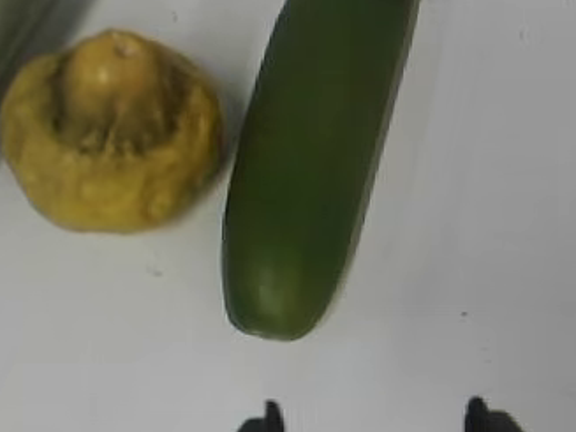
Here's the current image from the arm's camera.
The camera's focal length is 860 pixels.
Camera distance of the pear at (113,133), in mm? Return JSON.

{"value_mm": 274}

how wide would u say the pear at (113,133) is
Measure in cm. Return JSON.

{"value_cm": 7.3}

